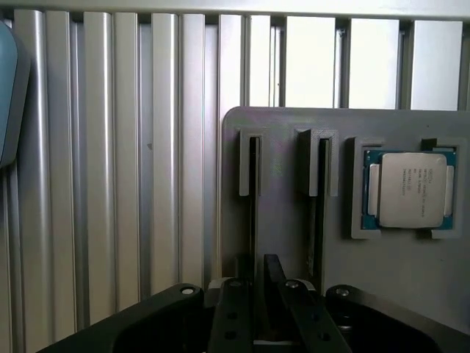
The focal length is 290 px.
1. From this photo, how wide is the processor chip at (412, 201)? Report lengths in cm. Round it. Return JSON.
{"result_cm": 4}
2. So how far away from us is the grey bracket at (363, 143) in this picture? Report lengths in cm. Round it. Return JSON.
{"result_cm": 16}
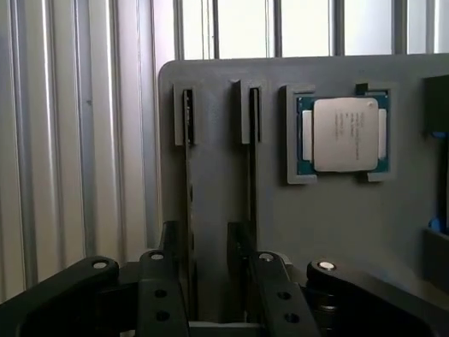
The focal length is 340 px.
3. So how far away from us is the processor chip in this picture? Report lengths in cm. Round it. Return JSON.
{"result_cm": 19}
